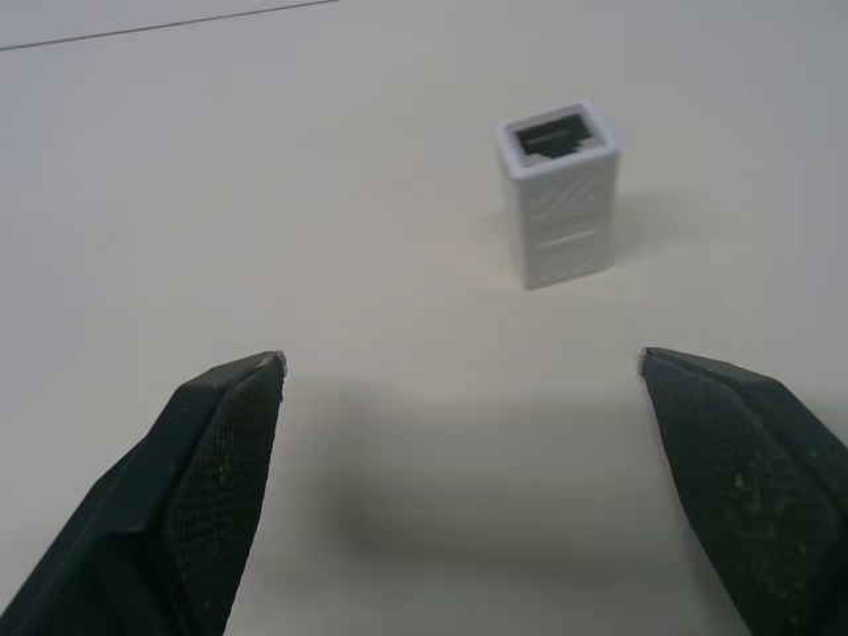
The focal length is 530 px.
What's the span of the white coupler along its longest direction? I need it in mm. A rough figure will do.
From one end to the other, the white coupler is roughly 36mm.
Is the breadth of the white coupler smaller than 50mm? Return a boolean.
True
